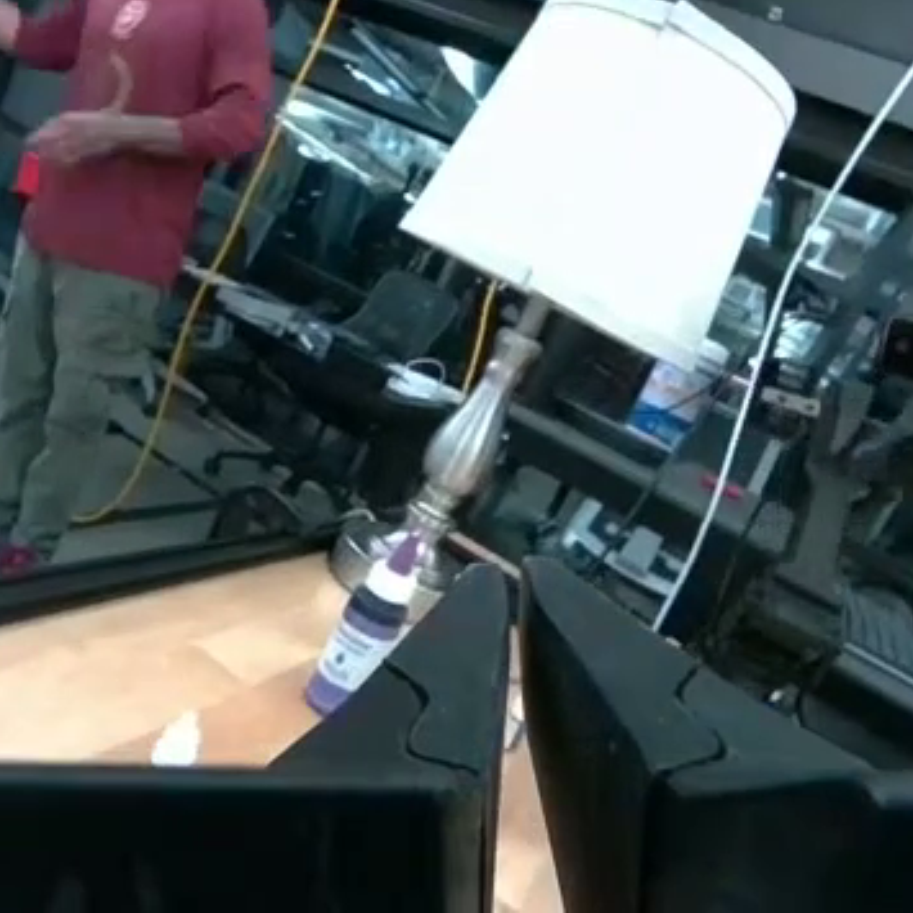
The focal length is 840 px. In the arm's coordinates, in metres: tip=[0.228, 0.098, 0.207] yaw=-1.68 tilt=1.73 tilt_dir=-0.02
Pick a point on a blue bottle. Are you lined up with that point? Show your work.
Blue bottle: at (366, 633)
Going straight down, the gripper lands: below the image
Gap right in the image ≈ 0.029 m
Gap up in the image ≈ 0.361 m
Image right, in the arm's axes = (cos(yaw), sin(yaw)) = (cos(-1.68), sin(-1.68)) = (-0.109, -0.994)
Image up, in the arm's axes = (-sin(yaw), cos(yaw)) = (0.994, -0.109)
Move = gap right × image right + gap up × image up = 0.029 × (-0.109, -0.994) + 0.361 × (0.994, -0.109) = (0.356, -0.068) m
New position = tip + move = (0.228, 0.098) + (0.356, -0.068) = (0.584, 0.030) m
Length of the move = √(0.356² + (-0.068)²) = 0.362 m
Lined up (within 0.02 m)? 0.362 ≥ 0.02, so no
